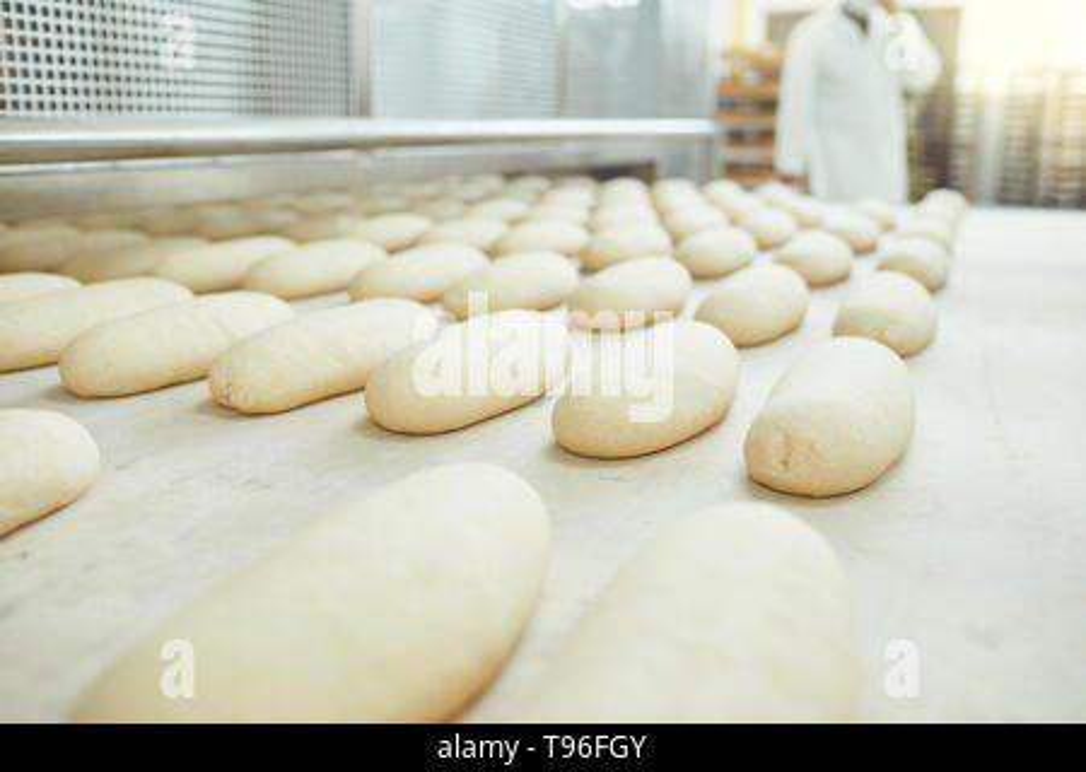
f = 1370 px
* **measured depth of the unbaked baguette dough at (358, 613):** 0.514m.
